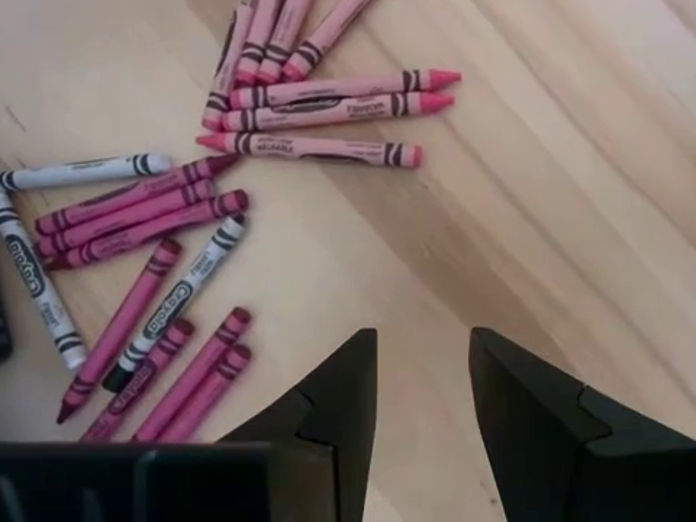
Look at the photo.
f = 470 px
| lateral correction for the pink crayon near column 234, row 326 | left |
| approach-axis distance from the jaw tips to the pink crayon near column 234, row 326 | 70 mm |
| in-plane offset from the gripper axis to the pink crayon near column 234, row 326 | 72 mm to the left and 33 mm down |
